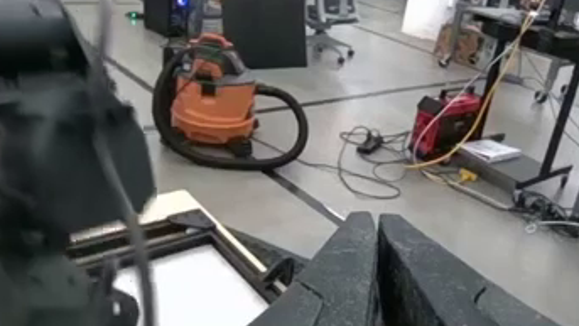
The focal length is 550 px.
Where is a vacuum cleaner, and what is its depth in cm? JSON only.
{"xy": [208, 88], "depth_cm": 350.3}
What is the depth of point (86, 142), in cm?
29.1
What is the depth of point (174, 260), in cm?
89.6
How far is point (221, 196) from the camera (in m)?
3.125
